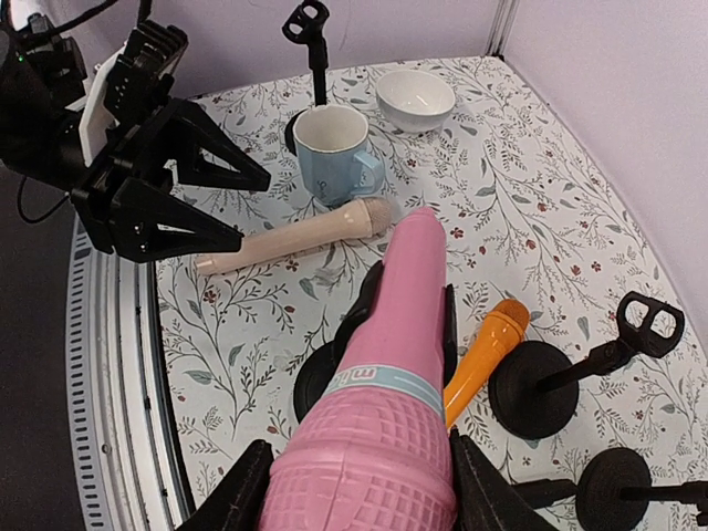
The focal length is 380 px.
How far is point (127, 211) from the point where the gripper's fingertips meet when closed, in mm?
172

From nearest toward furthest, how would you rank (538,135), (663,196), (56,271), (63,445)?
(63,445), (56,271), (663,196), (538,135)

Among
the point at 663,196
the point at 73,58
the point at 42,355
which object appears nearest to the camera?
the point at 73,58

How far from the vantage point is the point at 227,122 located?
21.85 inches

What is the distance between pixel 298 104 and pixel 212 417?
1.580 feet

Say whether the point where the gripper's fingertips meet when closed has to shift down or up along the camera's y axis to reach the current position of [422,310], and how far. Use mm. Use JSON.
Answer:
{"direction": "up", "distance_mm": 37}

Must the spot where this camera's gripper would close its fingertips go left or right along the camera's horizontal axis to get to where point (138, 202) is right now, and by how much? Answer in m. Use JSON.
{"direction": "left", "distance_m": 0.119}

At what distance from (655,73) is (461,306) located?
1.546ft

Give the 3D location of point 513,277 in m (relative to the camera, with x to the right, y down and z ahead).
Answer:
(0.197, 0.018, 0.441)

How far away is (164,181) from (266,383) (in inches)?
8.99

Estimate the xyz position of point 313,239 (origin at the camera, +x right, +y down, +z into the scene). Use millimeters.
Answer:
(-47, -27, 427)

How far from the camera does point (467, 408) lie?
365 millimetres

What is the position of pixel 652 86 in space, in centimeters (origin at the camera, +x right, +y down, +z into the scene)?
(45.2, -26.8, 40.6)

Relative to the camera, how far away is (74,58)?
8.19 inches

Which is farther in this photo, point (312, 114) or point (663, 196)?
point (663, 196)

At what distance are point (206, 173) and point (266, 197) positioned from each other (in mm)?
238

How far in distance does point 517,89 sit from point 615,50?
0.731 feet

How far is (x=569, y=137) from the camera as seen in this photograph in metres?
0.582

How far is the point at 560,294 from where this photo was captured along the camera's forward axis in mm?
431

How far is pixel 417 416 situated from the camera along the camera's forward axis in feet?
0.259

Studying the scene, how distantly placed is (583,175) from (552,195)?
0.097 m

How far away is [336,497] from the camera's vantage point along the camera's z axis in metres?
0.058

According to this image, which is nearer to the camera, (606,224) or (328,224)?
(328,224)

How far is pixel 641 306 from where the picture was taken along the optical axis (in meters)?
0.426

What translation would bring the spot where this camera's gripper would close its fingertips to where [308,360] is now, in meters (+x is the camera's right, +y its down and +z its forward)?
(-0.049, 0.046, 0.280)

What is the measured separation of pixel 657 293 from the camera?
1.435 feet

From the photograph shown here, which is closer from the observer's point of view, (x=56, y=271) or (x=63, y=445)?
(x=63, y=445)
